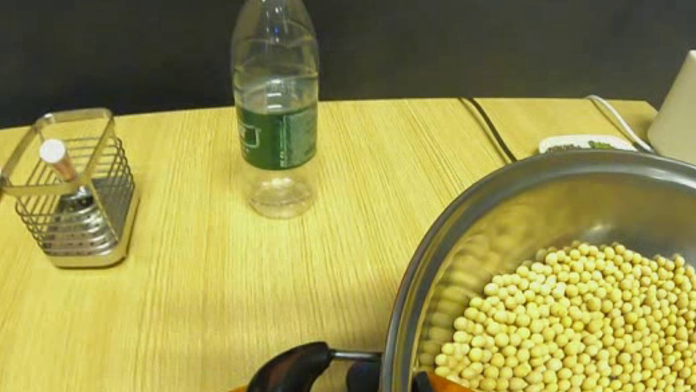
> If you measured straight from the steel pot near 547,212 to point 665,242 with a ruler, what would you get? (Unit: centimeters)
9.6 centimeters.
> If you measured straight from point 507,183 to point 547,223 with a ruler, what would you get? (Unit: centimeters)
4.8 centimeters.
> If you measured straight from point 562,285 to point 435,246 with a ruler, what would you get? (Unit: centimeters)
9.5 centimeters.
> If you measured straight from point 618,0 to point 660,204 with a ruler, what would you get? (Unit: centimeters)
39.8 centimeters.
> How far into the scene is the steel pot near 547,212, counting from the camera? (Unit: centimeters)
20.1 centimeters.
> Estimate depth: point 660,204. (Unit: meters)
0.199 meters.
